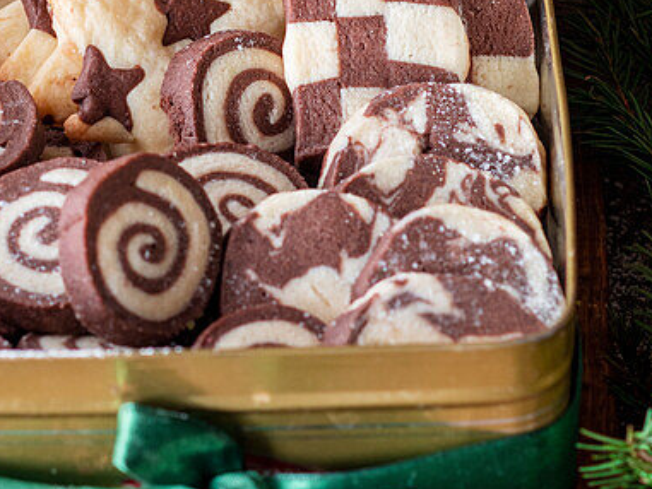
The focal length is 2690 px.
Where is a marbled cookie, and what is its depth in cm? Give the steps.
Location: (444, 134)
Endpoints: (341, 127), (541, 144)
Span in pixels = √((541 - 341)² + (144 - 127)²) = 201 px
True span ≈ 4.4 cm
Depth = focal length · true span / span in pixels = 2690 · 4.4 / 201 = 58.9 cm
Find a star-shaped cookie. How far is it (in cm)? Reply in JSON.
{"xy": [142, 31], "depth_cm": 61.7}
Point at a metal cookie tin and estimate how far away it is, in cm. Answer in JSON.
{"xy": [226, 387], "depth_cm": 53.6}
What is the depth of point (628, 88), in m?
0.645
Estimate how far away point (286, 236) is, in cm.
56.6
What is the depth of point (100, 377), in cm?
53.6
